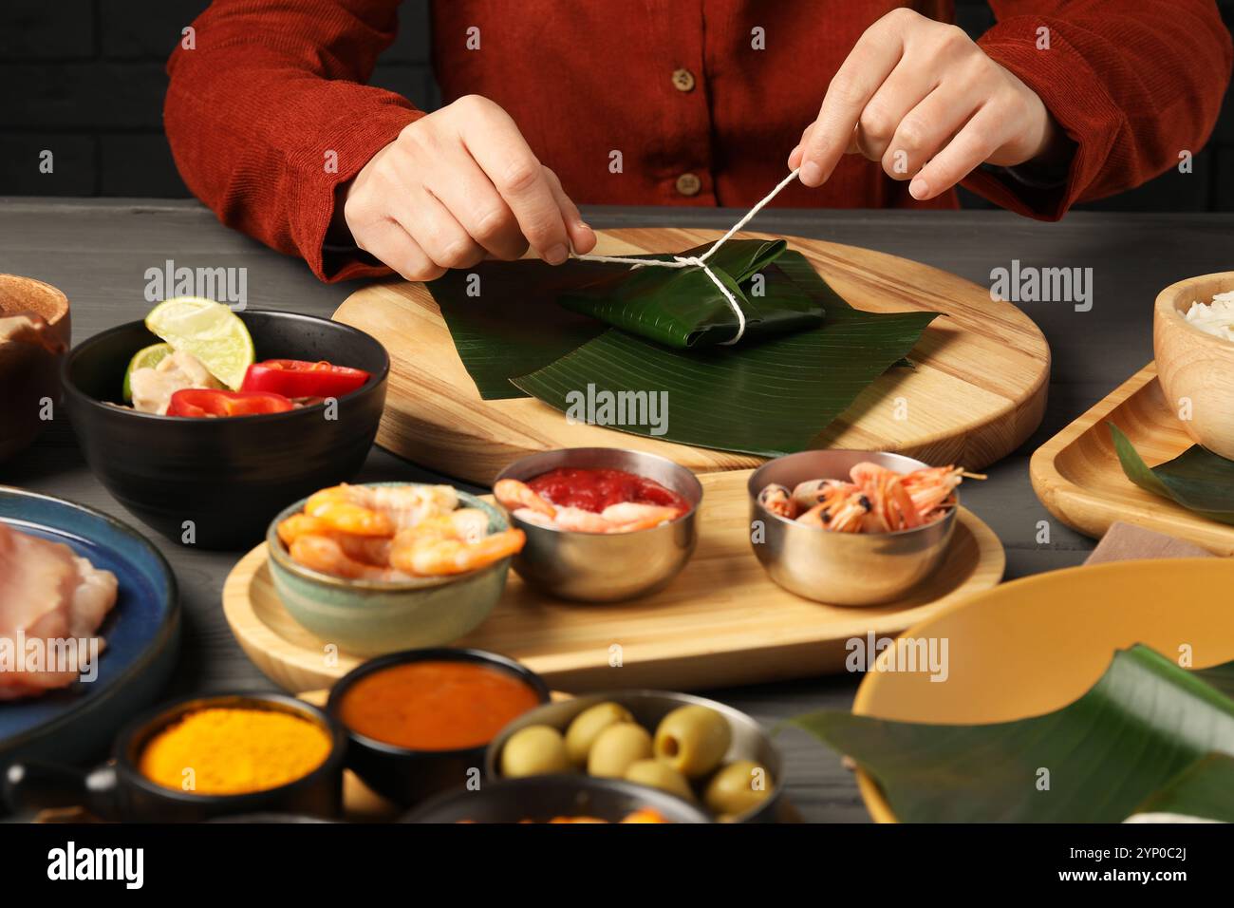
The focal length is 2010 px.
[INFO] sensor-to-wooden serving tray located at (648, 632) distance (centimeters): 81.5
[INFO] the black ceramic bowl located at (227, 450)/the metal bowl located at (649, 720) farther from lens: black ceramic bowl
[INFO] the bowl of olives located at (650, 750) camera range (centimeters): 69.3
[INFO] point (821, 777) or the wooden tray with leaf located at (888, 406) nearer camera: point (821, 777)
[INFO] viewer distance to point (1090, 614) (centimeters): 79.3
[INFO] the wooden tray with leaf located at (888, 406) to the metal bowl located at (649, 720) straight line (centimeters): 35.0
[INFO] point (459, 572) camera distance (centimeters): 77.1
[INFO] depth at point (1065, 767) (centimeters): 72.1
